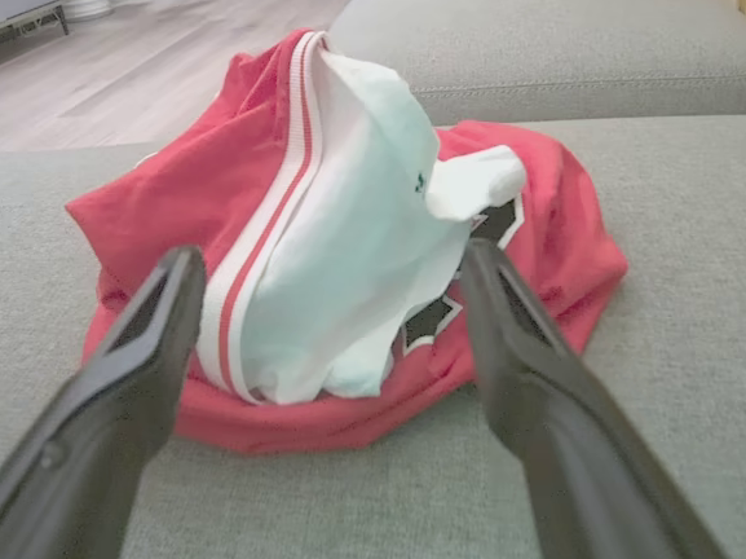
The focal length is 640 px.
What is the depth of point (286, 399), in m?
0.205
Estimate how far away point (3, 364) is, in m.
0.278
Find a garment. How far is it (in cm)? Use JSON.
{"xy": [331, 198], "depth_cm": 19.8}
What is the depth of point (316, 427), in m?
0.201
